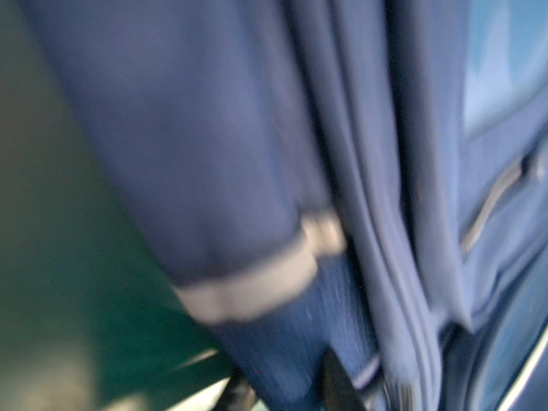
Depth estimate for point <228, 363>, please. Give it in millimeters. I'd say 94 mm.
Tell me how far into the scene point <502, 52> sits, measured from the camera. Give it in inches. About 4 in.
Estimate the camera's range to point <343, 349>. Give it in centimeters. I'd estimate 9 cm.
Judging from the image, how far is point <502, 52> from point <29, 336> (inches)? They're about 8 in apart.
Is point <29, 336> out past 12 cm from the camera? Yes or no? No.
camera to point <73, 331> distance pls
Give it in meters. I'd say 0.07 m.
